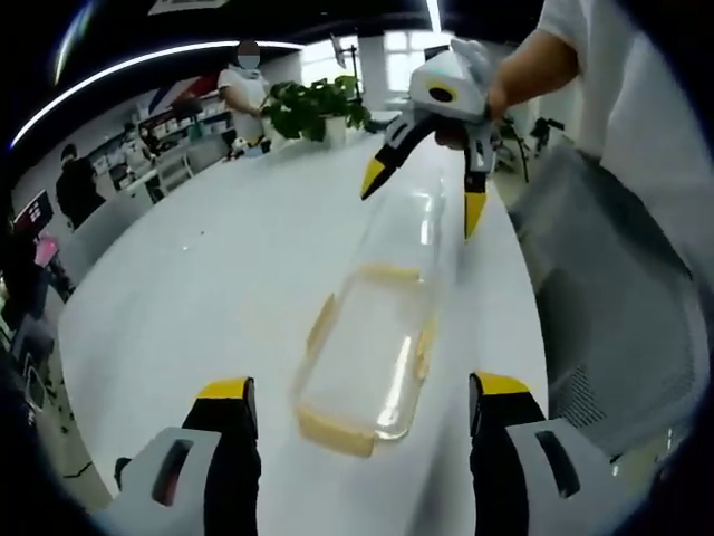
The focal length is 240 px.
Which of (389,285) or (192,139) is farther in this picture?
(192,139)

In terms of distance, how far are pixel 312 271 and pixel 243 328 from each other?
0.116 metres

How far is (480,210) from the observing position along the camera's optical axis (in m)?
0.218

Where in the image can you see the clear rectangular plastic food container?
(374, 353)

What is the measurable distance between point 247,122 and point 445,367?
5.524 ft

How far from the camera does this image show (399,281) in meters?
0.282

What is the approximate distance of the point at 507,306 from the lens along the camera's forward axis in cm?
24.0

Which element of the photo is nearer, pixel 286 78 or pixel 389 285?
pixel 389 285

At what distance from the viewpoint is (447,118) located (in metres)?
0.214

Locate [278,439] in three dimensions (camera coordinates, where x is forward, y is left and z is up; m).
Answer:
(0.157, 0.074, -0.148)

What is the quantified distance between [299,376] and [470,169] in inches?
10.51

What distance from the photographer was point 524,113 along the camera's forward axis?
112.81 inches

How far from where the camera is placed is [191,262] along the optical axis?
1.147 feet

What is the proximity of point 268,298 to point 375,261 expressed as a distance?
0.146m

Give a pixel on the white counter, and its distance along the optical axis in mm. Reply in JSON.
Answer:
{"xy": [201, 289], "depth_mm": 298}

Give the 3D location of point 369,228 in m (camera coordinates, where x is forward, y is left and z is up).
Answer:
(0.371, -0.011, 0.064)

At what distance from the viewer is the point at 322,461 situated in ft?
0.471

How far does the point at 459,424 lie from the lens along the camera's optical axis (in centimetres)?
15.7

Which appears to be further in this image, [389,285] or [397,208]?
[397,208]
